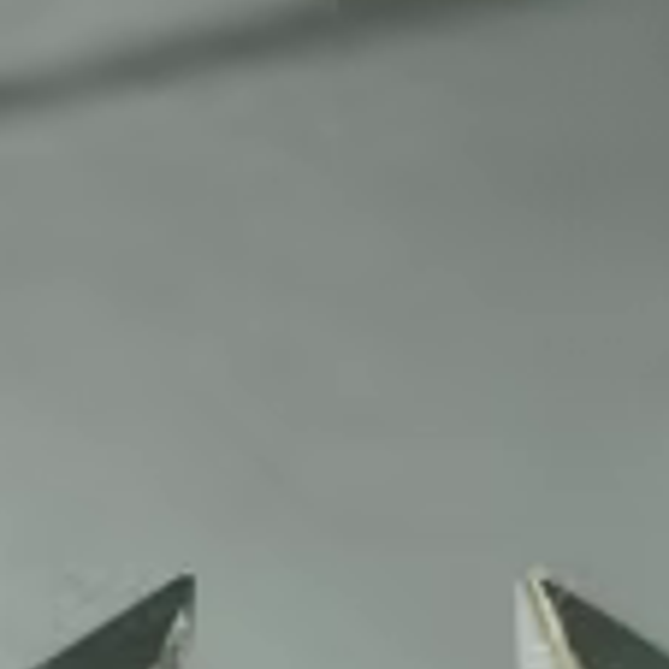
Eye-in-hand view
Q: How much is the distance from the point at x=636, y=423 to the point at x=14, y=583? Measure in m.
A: 0.234 m.
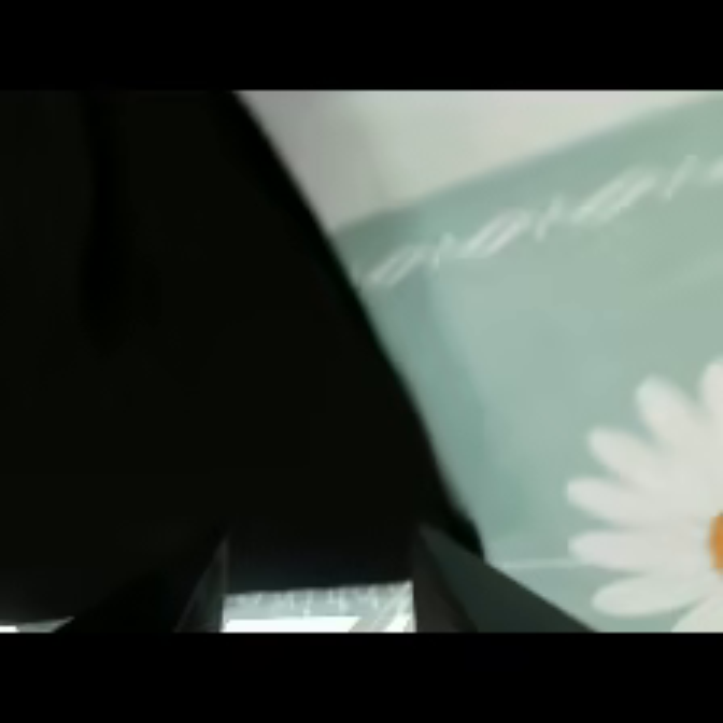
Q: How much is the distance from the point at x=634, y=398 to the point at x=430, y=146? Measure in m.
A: 0.103 m.
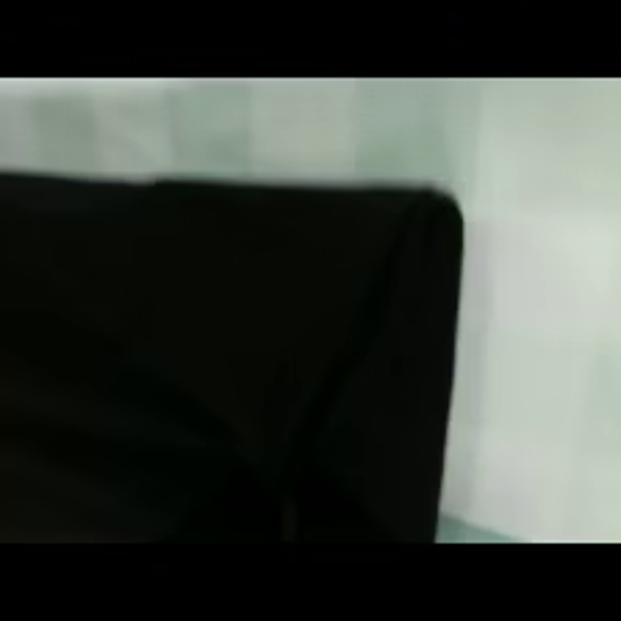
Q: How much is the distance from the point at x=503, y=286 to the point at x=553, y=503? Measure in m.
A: 0.078 m.
